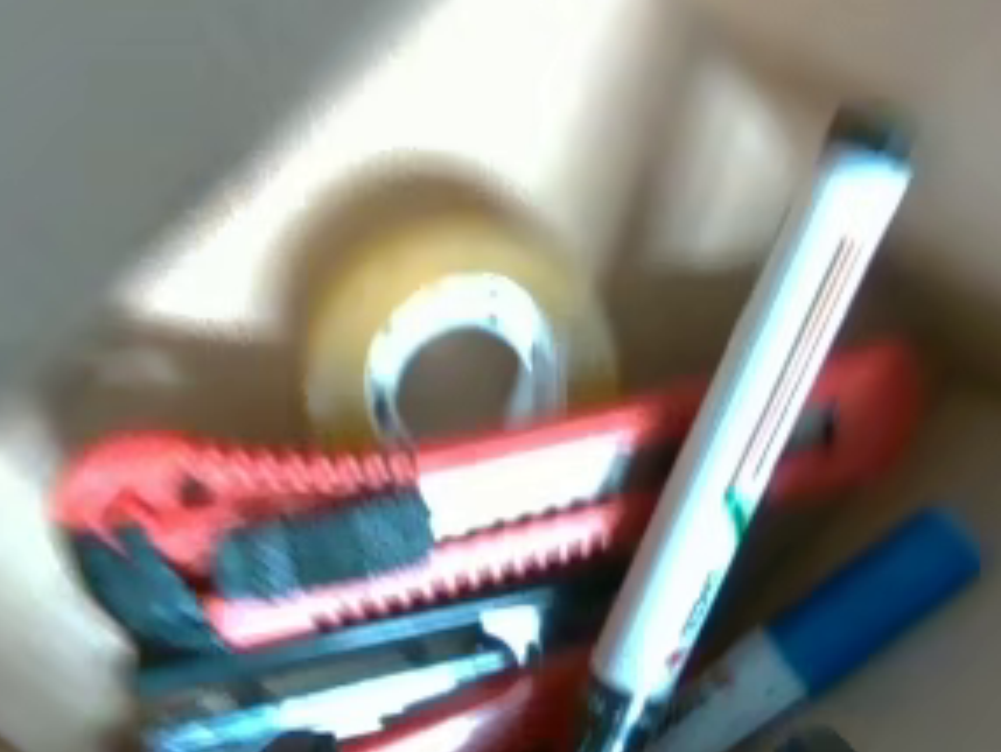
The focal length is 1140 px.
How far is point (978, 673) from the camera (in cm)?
18.5
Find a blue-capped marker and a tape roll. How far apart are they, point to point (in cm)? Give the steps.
Blue-capped marker: at (918, 564), depth ≈ 20.0 cm
Tape roll: at (456, 278), depth ≈ 19.7 cm
Gap in the image plane ≈ 9.5 cm
Depth gap = 20.0 − 19.7 = 0.3 cm
Distance = √(gap in the image plane² + depth gap²) = √(9.5² + 0.3²) = 9.5 cm
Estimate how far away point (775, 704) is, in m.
0.205
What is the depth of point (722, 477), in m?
0.186
